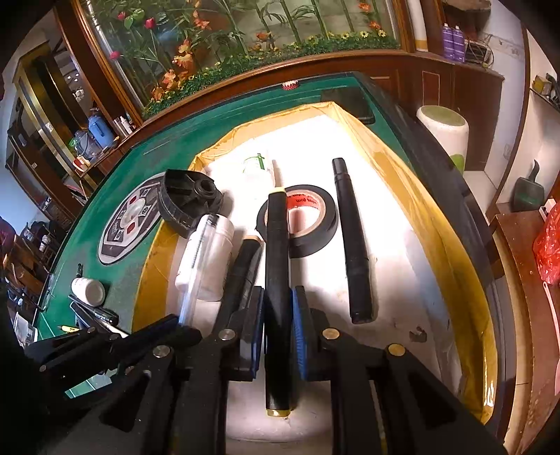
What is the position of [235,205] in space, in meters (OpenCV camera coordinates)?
(-0.043, -0.029, 0.208)

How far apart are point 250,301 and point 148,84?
167.1 cm

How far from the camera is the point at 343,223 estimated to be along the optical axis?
147 mm

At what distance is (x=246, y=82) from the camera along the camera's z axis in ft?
3.177

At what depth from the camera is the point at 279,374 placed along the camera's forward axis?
92 mm

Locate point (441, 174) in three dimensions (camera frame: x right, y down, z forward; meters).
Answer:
(0.153, -0.058, 0.155)

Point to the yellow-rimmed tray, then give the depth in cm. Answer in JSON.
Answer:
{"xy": [452, 252], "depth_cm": 7.4}

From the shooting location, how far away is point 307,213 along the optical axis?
172mm

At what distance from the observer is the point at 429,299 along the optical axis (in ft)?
0.328

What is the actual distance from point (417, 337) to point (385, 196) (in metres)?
0.105

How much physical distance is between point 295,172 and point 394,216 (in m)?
0.104

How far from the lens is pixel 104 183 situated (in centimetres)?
53.6

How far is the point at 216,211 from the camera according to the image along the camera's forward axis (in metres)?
0.194

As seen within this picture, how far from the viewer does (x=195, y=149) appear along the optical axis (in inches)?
14.10

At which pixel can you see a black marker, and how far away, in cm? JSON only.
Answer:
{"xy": [277, 266], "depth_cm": 12.3}

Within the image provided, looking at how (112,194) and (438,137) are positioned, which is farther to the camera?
(438,137)

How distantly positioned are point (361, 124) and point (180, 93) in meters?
1.409

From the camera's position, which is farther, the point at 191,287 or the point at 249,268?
the point at 249,268

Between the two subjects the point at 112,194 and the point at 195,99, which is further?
the point at 195,99
